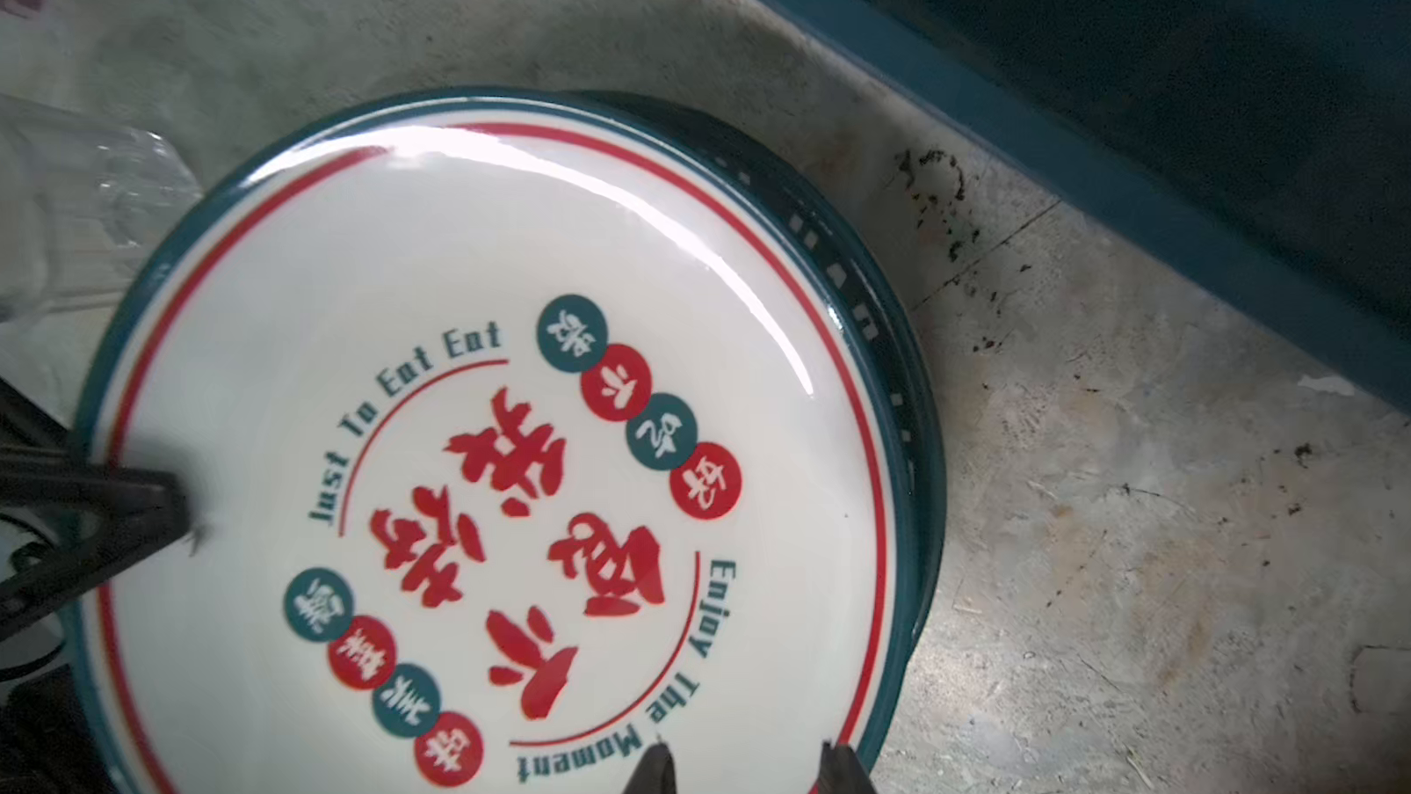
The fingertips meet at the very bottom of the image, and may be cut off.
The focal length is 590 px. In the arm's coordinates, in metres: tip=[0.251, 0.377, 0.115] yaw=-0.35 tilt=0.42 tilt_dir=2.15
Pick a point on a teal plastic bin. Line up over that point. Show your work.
Teal plastic bin: pixel (1248, 103)
Spot straight below the gripper: (738, 777)
Offset right in the image ≈ 0.088 m
Offset up in the image ≈ 0.110 m
Image right, in the arm's axes = (cos(yaw), sin(yaw)) = (cos(-0.35), sin(-0.35)) = (0.939, -0.343)
Image up, in the arm's axes = (-sin(yaw), cos(yaw)) = (0.343, 0.939)
Move = offset right × image right + offset up × image up = 0.088 × (0.939, -0.343) + 0.110 × (0.343, 0.939) = (0.120, 0.073) m
New position = tip + move = (0.251, 0.377) + (0.120, 0.073) = (0.371, 0.450) m
Distance to move = √(0.120² + 0.073²) = 0.140 m
Lined up before moving (within 0.02 m)? 0.140 ≥ 0.02, so no
